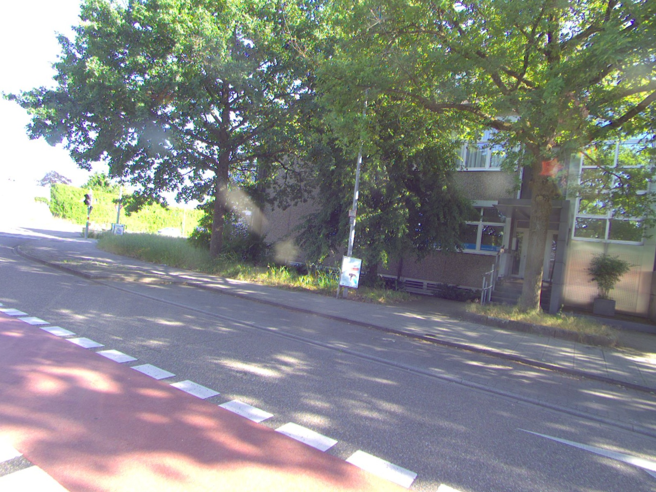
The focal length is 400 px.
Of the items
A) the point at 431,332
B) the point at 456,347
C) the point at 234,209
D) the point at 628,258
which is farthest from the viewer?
the point at 234,209

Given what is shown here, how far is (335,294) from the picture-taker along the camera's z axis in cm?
1240

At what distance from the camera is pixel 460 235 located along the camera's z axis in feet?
53.1

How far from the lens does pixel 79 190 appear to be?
208ft

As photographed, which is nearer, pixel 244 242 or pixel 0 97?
pixel 0 97

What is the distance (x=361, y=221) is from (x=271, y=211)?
1266 centimetres

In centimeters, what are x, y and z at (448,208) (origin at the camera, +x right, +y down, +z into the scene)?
(442, -130, 1475)

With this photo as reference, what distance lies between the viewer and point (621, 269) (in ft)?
45.2

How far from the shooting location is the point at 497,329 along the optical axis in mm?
9658

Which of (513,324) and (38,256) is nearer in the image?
(513,324)

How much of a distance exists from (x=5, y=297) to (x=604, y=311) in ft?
55.7

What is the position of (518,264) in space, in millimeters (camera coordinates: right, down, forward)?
(8741, 826, 18361)

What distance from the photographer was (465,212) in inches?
619

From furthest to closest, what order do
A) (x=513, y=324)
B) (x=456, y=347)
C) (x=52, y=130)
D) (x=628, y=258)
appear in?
(x=628, y=258) → (x=52, y=130) → (x=513, y=324) → (x=456, y=347)

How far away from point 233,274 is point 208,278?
4.36 ft

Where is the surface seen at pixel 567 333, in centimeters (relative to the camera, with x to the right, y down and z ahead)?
(546, 192, 909)

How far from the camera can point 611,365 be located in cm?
723

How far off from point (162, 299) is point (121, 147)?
10.8 meters

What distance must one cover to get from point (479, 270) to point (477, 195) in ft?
11.2

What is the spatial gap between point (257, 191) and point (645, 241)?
57.5 feet

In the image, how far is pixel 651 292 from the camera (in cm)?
1500

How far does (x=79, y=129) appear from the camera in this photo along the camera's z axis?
14694 millimetres

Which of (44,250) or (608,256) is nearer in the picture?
(608,256)
